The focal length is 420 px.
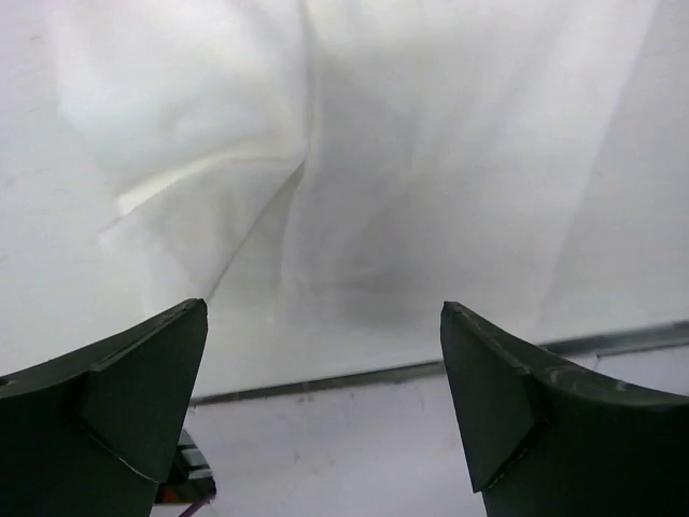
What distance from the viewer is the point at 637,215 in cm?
21.7

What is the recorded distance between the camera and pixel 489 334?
0.353 ft

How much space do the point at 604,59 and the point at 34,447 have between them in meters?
0.225

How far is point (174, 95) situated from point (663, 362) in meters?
0.332

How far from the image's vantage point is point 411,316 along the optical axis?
25.5 centimetres

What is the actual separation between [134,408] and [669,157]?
0.804 ft

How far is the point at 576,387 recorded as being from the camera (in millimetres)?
73

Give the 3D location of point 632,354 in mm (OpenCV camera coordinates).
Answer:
(193, 60, 273)

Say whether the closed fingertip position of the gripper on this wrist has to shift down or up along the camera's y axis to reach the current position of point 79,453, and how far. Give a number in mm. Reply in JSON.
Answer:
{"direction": "down", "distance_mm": 19}

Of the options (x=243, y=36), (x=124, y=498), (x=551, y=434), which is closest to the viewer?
(x=551, y=434)

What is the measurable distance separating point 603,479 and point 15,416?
3.46 inches

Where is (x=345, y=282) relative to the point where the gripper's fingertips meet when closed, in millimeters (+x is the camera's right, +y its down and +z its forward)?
(10, -5, 90)

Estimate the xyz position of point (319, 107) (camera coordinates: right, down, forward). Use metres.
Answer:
(-0.007, -0.068, 0.184)

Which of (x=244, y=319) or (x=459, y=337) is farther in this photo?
(x=244, y=319)

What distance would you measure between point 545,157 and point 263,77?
135mm

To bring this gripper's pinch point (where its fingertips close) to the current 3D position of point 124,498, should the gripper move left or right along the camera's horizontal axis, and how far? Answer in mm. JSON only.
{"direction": "left", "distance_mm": 43}

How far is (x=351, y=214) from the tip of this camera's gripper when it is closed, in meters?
0.078

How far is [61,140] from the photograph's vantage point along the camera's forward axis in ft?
0.628

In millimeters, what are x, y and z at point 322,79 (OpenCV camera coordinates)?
(-6, -77, 178)

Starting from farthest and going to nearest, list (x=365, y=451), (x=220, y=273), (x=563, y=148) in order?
(x=365, y=451), (x=220, y=273), (x=563, y=148)

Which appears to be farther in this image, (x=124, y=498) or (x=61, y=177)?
(x=61, y=177)

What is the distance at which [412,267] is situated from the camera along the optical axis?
234 millimetres

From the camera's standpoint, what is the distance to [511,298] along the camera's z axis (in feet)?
0.816

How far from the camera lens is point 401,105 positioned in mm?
184

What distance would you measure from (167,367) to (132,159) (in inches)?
4.76

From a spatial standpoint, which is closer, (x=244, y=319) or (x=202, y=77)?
(x=202, y=77)

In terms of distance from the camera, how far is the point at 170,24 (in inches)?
6.50
